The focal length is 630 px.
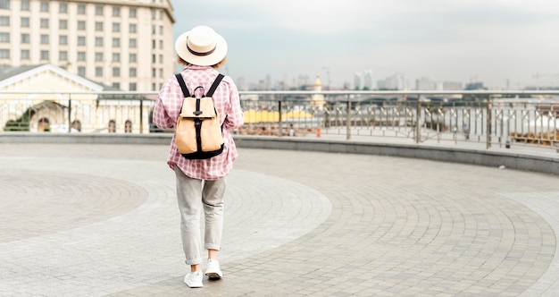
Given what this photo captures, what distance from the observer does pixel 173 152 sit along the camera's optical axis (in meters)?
4.77

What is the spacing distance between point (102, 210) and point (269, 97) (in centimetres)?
997

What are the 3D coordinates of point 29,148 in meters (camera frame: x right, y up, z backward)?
(-6.58, -0.01, -16.67)

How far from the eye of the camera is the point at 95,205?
814 cm

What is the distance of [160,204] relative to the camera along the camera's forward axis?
27.0ft

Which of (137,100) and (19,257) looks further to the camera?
(137,100)

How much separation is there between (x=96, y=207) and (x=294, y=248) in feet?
10.4

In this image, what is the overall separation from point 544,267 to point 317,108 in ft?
39.0

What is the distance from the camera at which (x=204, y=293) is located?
14.8 feet

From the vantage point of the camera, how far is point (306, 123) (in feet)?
55.9

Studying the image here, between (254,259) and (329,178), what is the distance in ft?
18.2

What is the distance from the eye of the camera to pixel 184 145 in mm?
4488

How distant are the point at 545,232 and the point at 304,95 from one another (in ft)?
35.2

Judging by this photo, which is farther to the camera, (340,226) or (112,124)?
(112,124)

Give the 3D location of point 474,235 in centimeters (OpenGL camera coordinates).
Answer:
(197, -88, -641)

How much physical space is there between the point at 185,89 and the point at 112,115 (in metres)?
16.2

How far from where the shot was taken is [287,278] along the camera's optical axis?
16.0 ft

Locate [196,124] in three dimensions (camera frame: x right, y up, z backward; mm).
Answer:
(-586, 168, -4504)

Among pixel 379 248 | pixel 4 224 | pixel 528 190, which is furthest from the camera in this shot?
pixel 528 190

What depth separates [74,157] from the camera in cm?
1430

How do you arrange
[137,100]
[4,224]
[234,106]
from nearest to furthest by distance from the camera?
[234,106], [4,224], [137,100]

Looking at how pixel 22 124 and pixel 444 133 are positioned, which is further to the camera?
pixel 22 124

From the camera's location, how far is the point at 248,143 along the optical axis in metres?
17.6
